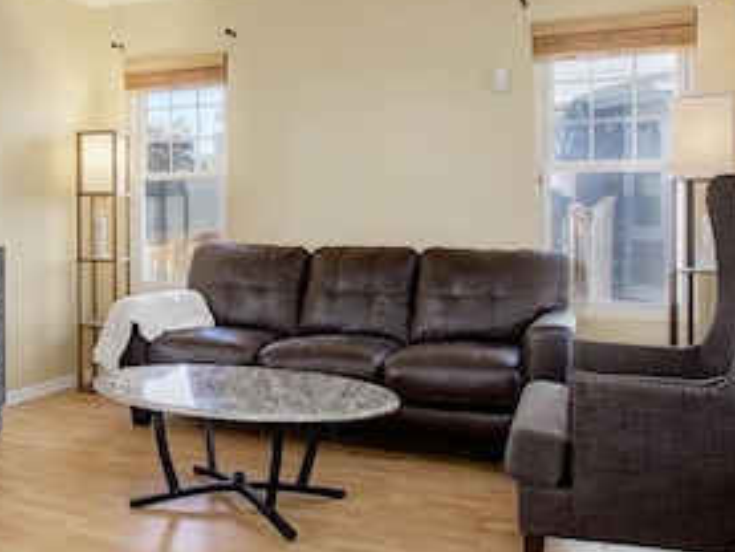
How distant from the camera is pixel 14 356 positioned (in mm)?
4830

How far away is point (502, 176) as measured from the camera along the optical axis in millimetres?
4881

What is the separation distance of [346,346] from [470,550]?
1.40 meters

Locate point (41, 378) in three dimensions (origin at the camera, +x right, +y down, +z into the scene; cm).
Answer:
(-201, 64, 506)

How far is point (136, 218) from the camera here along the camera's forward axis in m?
5.58

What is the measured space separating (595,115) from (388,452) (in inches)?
83.1

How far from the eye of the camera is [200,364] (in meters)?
3.88

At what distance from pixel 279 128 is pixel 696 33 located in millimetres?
2238

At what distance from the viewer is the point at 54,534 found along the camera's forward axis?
289cm

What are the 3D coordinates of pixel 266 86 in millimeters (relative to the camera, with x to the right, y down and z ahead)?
(-629, -1172, 5199)

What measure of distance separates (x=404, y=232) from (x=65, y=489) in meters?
2.46

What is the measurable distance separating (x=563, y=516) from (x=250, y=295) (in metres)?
2.52

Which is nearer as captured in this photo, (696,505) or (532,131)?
(696,505)

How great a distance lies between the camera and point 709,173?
402 cm

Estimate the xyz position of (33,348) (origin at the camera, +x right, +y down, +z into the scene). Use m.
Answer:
(-2.04, 0.46, 4.99)

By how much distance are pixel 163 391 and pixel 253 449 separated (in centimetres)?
113

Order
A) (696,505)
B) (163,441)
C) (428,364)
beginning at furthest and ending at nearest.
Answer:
(428,364)
(163,441)
(696,505)

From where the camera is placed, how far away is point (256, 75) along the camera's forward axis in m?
5.21

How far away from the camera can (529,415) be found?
290 cm

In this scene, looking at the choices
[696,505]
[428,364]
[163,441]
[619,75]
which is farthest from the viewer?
[619,75]

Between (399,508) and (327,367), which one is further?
(327,367)

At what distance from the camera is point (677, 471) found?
2634 millimetres

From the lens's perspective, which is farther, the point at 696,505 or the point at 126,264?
the point at 126,264
